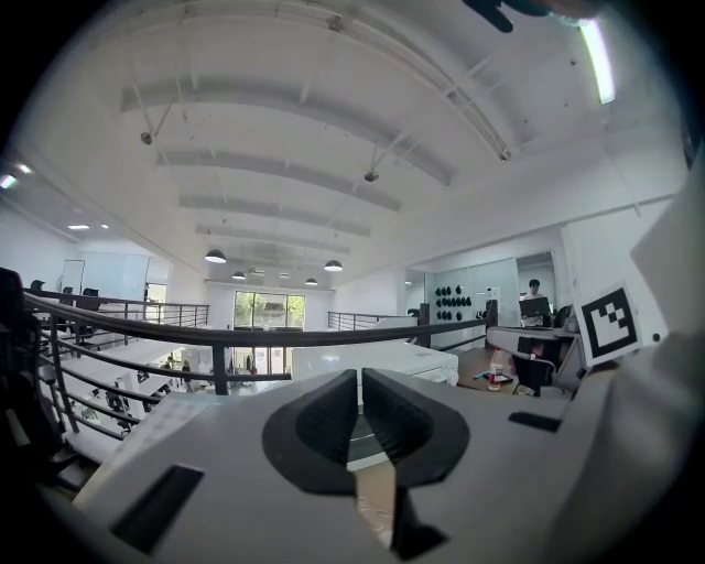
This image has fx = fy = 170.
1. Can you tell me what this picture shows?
It is a wide fisheye view past a gripper with black fingers, looking over a railing into a bright white hall with a curved ceiling, with a person near a dark screen on the right.
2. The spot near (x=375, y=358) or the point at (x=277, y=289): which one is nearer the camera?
In the depth comparison of the spot near (x=375, y=358) and the point at (x=277, y=289), the closer one is the spot near (x=375, y=358).
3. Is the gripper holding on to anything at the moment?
No, nothing can be seen held between its black fingers.
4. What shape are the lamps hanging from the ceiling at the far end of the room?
They are shaped like domes, rounded on top.
